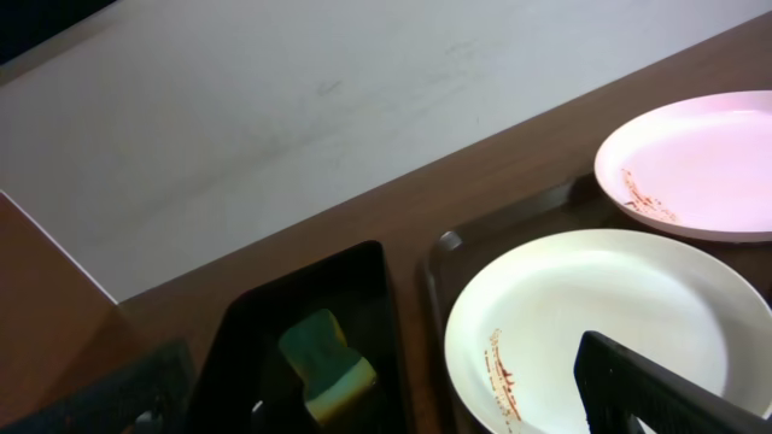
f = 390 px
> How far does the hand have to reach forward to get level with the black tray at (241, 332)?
Estimated 24.6 centimeters.
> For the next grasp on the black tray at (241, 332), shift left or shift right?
My answer: left.
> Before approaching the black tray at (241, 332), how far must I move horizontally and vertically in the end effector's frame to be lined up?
Move the gripper 15.4 centimeters to the left and 21.8 centimeters down.
